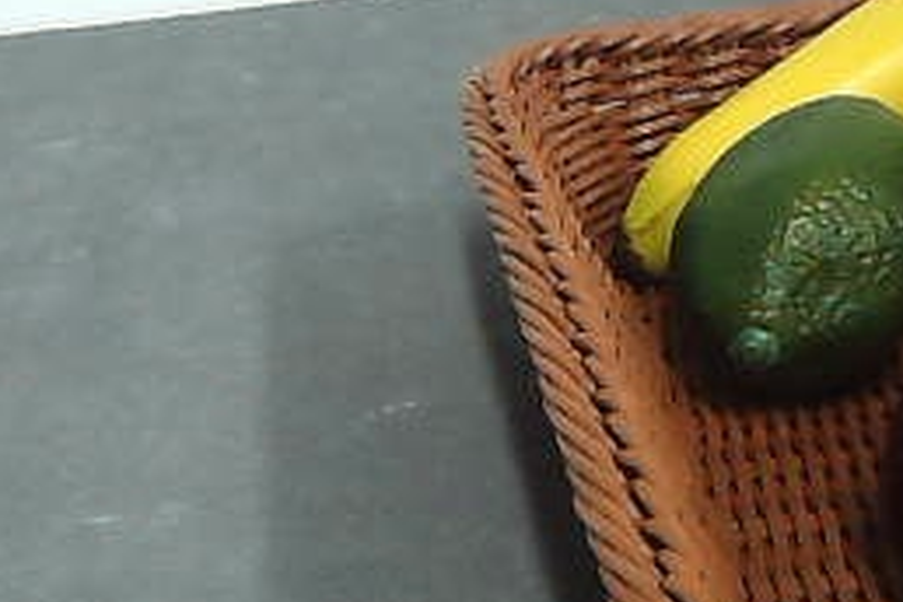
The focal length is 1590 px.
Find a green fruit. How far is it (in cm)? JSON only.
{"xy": [810, 239], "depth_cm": 33.5}
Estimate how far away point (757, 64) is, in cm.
43.1
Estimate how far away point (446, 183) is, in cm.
51.7
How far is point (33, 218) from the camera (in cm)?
53.8
